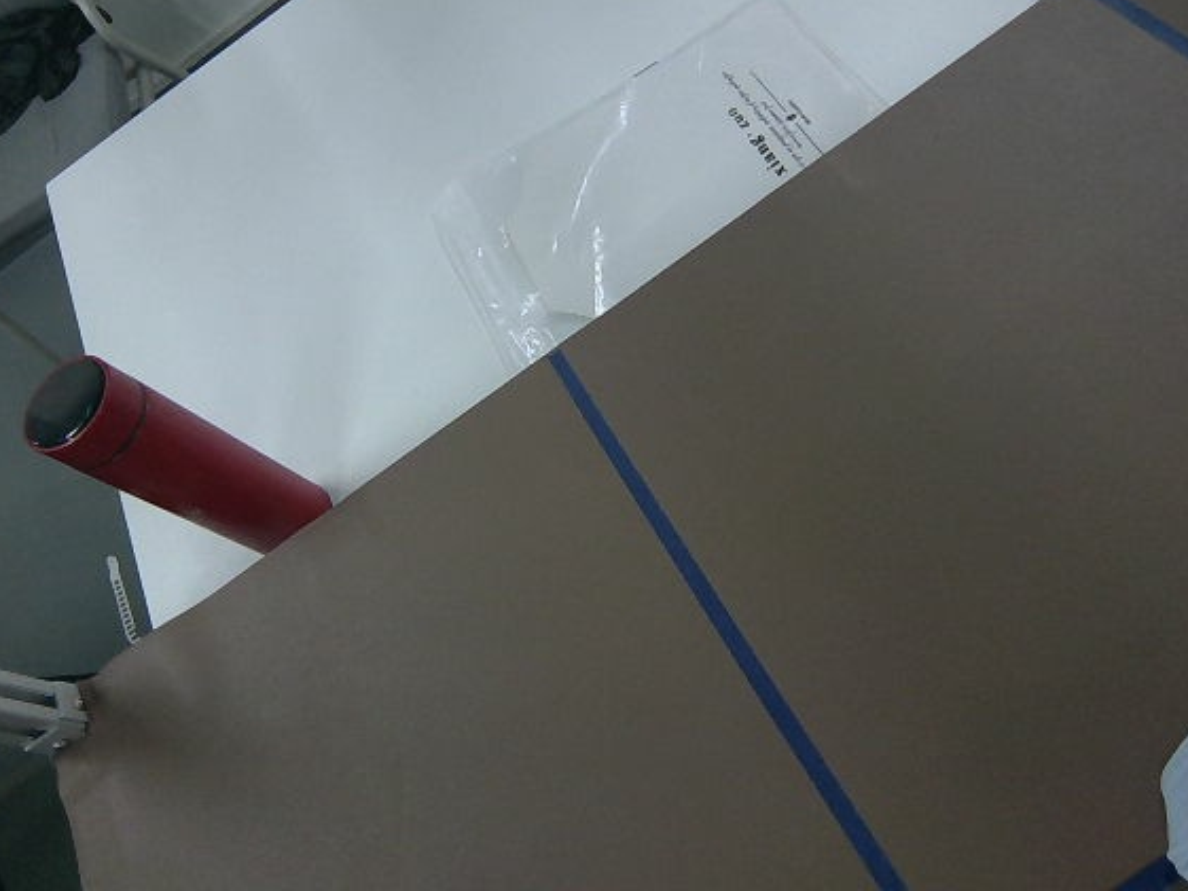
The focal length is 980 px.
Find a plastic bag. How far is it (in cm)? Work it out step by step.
Pixel: (574, 214)
Opposite edges: (468, 290), (815, 44)
Span in the image = sqrt((815 - 468)**2 + (290 - 44)**2) = 425 px
Real span ~ 34.5 cm
Depth = focal length * real span / span in the image = 980 * 34.5 / 425 = 79.6 cm
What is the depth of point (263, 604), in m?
0.62
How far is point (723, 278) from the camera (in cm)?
60.3
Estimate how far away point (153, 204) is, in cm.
101.3
